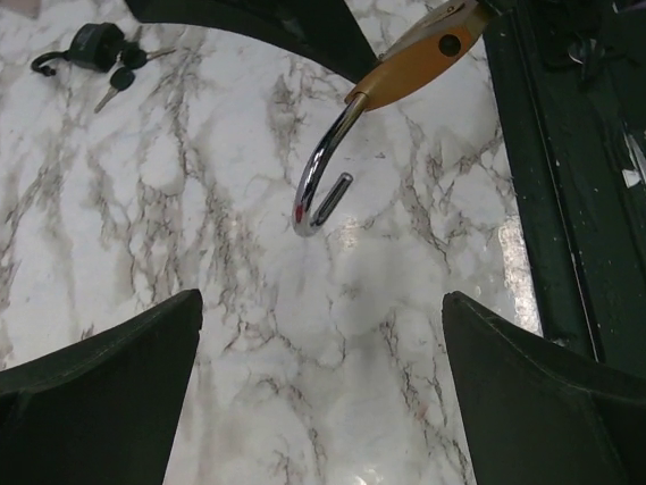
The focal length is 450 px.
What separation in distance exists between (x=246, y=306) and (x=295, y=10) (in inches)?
9.49

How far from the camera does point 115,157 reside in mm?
479

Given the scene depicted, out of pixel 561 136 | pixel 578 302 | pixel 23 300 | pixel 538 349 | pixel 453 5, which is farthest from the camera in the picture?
pixel 23 300

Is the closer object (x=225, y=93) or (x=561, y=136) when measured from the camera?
(x=561, y=136)

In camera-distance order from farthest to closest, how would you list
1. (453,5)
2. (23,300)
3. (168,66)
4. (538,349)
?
(168,66) → (23,300) → (453,5) → (538,349)

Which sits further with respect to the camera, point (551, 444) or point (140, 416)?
point (140, 416)

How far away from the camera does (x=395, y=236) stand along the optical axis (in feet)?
1.213

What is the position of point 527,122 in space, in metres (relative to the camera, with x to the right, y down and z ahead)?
(0.182, -0.107, 0.389)

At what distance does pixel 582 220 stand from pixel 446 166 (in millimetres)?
117

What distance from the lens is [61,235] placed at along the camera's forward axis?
1.484ft

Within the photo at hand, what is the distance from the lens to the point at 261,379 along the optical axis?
348 mm

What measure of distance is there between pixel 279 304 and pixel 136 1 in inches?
9.72

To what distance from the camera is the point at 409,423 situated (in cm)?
31.1

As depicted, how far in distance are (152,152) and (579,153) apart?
1.335 feet

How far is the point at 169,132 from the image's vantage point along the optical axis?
1.562ft

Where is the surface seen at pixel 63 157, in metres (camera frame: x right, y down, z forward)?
(-0.286, -0.093, 0.497)

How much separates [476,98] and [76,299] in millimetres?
415

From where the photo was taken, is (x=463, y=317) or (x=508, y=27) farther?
(x=508, y=27)

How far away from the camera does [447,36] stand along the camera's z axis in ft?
0.548

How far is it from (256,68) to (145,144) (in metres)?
0.143

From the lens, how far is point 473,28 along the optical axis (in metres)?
0.164

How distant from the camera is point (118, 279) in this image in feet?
1.364

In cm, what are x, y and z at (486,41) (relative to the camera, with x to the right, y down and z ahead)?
(16.1, -19.8, 43.1)
